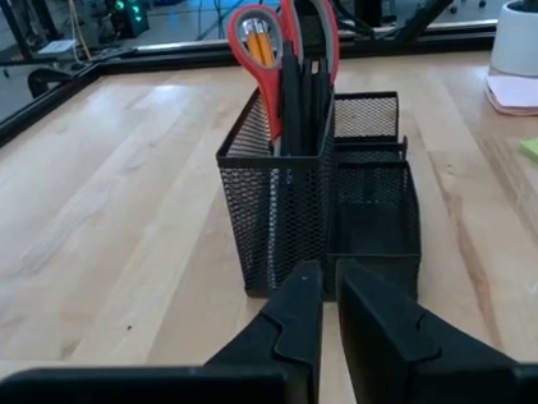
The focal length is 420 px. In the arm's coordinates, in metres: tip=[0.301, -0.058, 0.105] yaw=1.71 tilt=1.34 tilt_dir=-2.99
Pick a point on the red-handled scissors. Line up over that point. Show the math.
Red-handled scissors: pixel (284, 24)
Spot straight below the gripper: below the picture
Offset right in the picture ≈ -0.009 m
Offset up in the picture ≈ 0.192 m
Picture right, in the arm's axes = (cos(yaw), sin(yaw)) = (cos(1.71), sin(1.71)) = (-0.139, 0.990)
Picture up, in the arm's axes = (-sin(yaw), cos(yaw)) = (-0.990, -0.139)
Move = offset right · picture right + offset up · picture up = -0.009 · (-0.139, 0.990) + 0.192 · (-0.990, -0.139) = (-0.189, -0.036) m
Target = tip + move = (0.301, -0.058) + (-0.189, -0.036) = (0.112, -0.094) m
Distance to move = √((-0.189)² + (-0.036)²) = 0.192 m
Already lined up (within 0.02 m)? 0.192 ≥ 0.02, so no
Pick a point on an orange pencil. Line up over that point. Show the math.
Orange pencil: pixel (256, 50)
Spot straight below the gripper: below the picture
Offset right in the picture ≈ -0.029 m
Offset up in the picture ≈ 0.199 m
Picture right, in the arm's axes = (cos(yaw), sin(yaw)) = (cos(1.71), sin(1.71)) = (-0.139, 0.990)
Picture up, in the arm's axes = (-sin(yaw), cos(yaw)) = (-0.990, -0.139)
Move = offset right · picture right + offset up · picture up = -0.029 · (-0.139, 0.990) + 0.199 · (-0.990, -0.139) = (-0.193, -0.056) m
Target = tip + move = (0.301, -0.058) + (-0.193, -0.056) = (0.108, -0.114) m
Distance to move = √((-0.193)² + (-0.056)²) = 0.201 m
Already lined up (within 0.02 m)? 0.201 ≥ 0.02, so no
